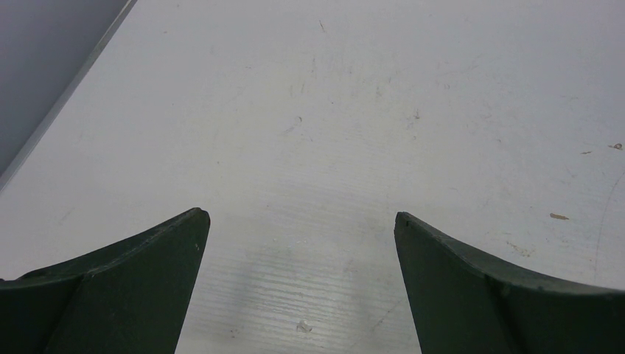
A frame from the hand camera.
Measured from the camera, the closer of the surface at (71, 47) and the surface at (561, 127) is the surface at (561, 127).
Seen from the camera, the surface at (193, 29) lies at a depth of 31.1 cm.
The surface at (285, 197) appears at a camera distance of 22.9 cm.
